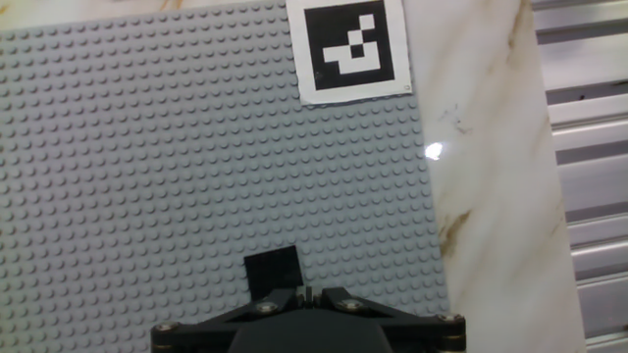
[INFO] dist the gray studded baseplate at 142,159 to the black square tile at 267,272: 10.0 centimeters.
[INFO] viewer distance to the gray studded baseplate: 26.5 centimeters.
